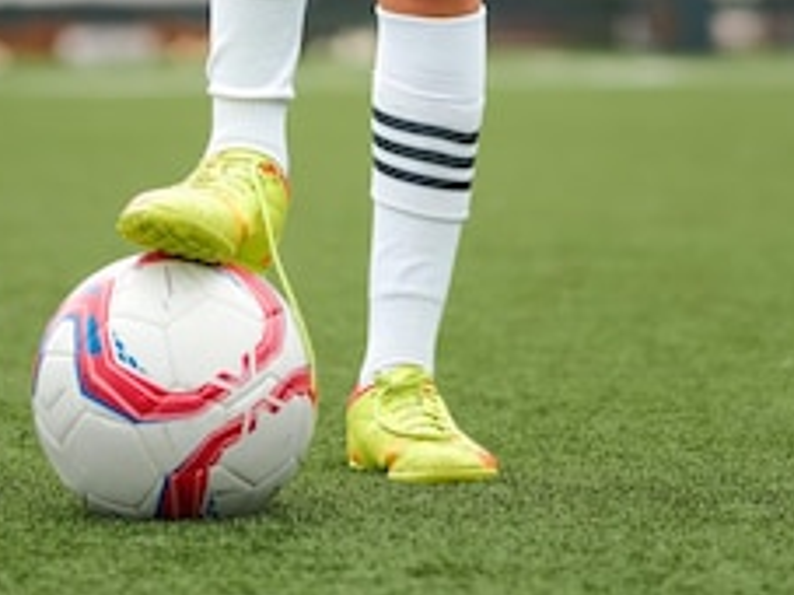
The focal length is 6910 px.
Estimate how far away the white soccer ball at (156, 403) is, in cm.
593.0
